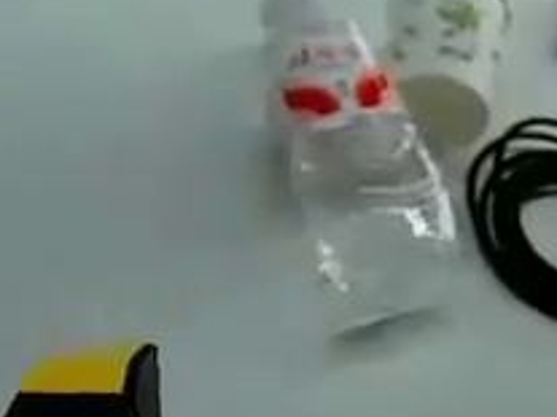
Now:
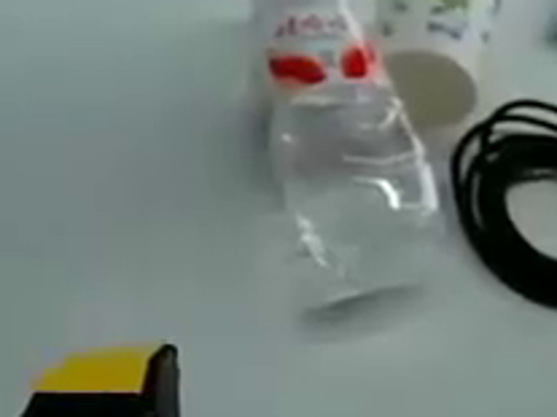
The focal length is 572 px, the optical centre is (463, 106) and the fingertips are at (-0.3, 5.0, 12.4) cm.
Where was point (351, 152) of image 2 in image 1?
[367, 183]
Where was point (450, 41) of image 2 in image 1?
[462, 64]
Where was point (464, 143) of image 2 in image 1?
[477, 163]
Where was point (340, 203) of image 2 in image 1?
[358, 229]
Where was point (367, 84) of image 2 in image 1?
[382, 112]
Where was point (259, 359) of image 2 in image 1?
[282, 383]
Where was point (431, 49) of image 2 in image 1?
[444, 73]
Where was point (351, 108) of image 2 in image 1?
[366, 137]
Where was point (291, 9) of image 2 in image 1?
[304, 38]
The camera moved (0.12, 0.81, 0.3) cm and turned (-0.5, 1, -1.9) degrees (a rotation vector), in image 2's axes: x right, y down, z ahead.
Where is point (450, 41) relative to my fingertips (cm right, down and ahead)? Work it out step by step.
In image 1: (462, 64)
Lens distortion: small
With the camera's turn undone = (462, 64) rotated by (0.5, -1, 1.9) degrees = (453, 59)
Shift in y = 59 − 41 = 18 px
Pixels from centre = 59 − 106 = -47 px
Depth = (focal length × move down − pixels from centre × move ahead) ÷ shift = (572 × 0.81 − (-47) × 0.3) ÷ 18 = (463.32 − (-14.1)) ÷ 18 = 477.42 ÷ 18 = 26.5 cm
Right of the camera = (x − centre x) × depth ÷ focal length = (450 − 463) × 26.5 ÷ 572 = -0.6 cm
Down from the camera = (y − centre y) × depth ÷ focal length = (41 − 106) × 26.5 ÷ 572 = -3.0 cm
Offset = (right, down, depth) − fingertips = (-0.6, -3.0, 26.5) − (-0.3, 5.0, 12.4) = (-0.3, -8.0, 14.1) cm
Between the fingers? no
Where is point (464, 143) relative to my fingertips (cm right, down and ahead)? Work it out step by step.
In image 1: (477, 163)
Lens distortion: small
With the camera's turn undone = (477, 163) rotated by (0.5, -1, 1.9) degrees = (465, 158)
Shift in y = 158 − 143 = 15 px
Pixels from centre = 158 − 106 = 52 px
Depth = (focal length × move down − pixels from centre × move ahead) ÷ shift = (572 × 0.81 − 52 × 0.3) ÷ 15 = (463.32 − 15.6) ÷ 15 = 447.72 ÷ 15 = 29.8 cm
Right of the camera = (x − centre x) × depth ÷ focal length = (464 − 463) × 29.8 ÷ 572 = 0.1 cm
Down from the camera = (y − centre y) × depth ÷ focal length = (143 − 106) × 29.8 ÷ 572 = 1.9 cm
Offset = (right, down, depth) − fingertips = (0.1, 1.9, 29.8) − (-0.3, 5.0, 12.4) = (0.4, -3.1, 17.4) cm
Between the fingers? no
